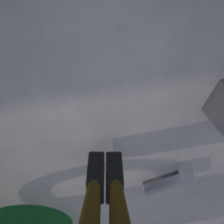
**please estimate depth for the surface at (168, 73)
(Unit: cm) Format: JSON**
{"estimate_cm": 9.4}

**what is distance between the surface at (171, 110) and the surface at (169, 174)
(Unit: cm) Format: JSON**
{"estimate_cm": 5.8}

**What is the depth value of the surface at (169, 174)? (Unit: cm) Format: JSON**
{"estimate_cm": 14.4}

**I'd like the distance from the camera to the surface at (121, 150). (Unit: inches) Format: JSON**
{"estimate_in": 4.9}

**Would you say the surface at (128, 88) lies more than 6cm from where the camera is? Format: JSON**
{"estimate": true}

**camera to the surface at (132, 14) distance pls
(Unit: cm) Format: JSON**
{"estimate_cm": 7.6}

